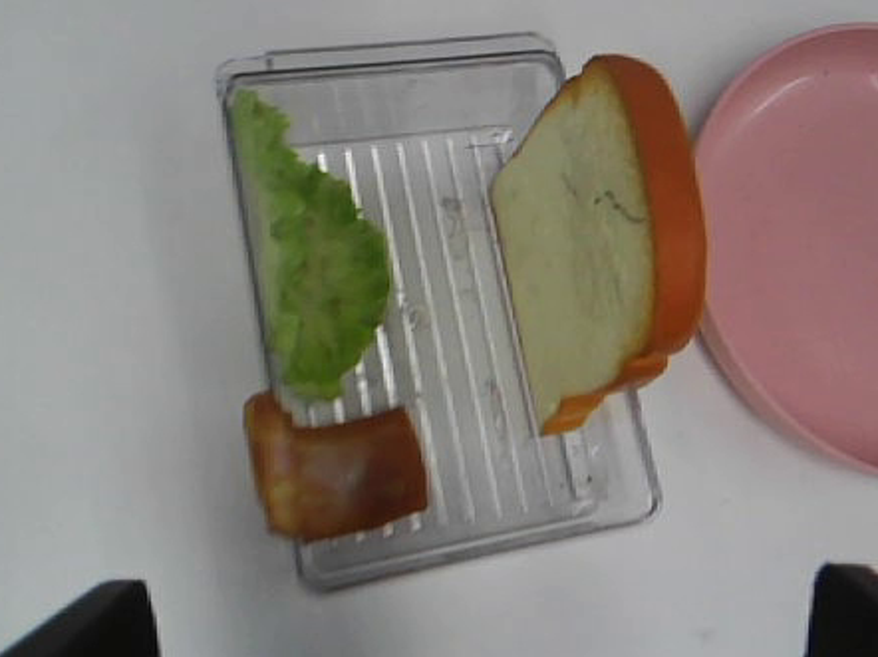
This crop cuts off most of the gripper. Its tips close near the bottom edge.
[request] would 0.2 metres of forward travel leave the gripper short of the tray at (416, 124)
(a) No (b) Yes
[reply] b
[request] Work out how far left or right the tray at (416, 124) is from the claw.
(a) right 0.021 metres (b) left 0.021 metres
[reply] b
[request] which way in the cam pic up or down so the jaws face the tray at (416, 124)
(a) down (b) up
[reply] b
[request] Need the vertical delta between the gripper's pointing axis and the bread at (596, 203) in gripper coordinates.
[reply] up 0.014 metres
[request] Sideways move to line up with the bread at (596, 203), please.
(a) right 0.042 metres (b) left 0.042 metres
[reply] a
